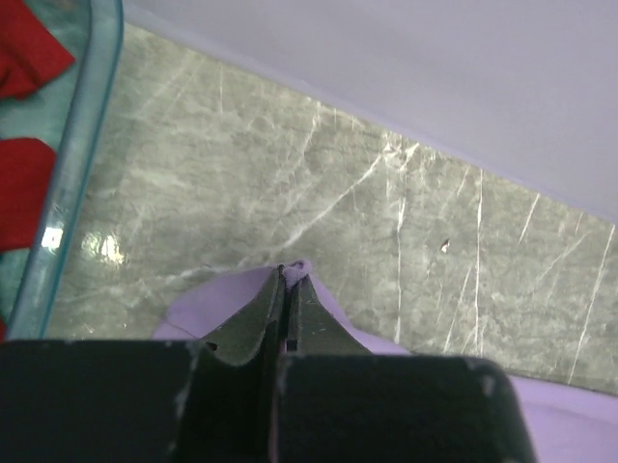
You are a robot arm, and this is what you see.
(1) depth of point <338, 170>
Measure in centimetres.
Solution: 32.5
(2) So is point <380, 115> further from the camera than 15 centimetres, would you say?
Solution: yes
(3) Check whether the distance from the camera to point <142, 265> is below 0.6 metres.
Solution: yes
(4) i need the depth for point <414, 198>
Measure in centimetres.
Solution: 35.7
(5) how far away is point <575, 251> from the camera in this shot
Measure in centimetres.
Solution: 45.2
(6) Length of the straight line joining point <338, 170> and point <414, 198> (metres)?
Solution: 0.084
